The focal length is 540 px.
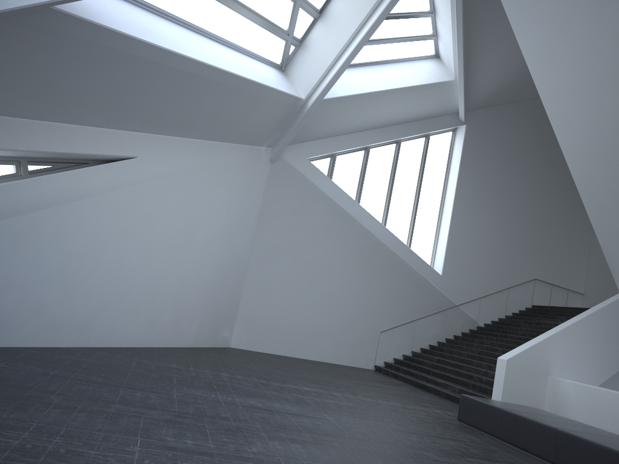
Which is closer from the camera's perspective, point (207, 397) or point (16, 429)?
point (16, 429)

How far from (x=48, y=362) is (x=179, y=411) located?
2512mm

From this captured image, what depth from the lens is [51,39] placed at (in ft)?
23.2

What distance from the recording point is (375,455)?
586 centimetres

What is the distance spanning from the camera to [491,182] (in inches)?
829

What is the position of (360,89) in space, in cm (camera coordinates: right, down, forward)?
(151, -421, 1580)

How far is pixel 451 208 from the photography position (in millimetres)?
20013

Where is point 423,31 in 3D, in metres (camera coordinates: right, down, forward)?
(3.46, -6.11, 16.30)

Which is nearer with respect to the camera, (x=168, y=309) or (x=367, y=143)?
(x=168, y=309)

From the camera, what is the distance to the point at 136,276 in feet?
35.0

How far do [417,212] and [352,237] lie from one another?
357 centimetres

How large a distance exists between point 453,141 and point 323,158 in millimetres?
6033

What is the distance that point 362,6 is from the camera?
1250 centimetres

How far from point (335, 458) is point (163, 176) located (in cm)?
741

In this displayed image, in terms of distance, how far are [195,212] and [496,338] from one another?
11.1 meters

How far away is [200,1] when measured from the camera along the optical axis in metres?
10.1

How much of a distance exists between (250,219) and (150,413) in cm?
999

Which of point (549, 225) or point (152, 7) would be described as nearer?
point (152, 7)

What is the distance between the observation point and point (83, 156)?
9357 mm

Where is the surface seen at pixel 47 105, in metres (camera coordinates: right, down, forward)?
(-3.97, -1.92, 8.12)

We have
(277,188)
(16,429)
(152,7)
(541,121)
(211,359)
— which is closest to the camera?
(16,429)

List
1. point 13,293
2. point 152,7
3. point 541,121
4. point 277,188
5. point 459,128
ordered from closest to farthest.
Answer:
1. point 13,293
2. point 152,7
3. point 277,188
4. point 459,128
5. point 541,121

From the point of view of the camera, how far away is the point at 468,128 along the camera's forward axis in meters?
20.5
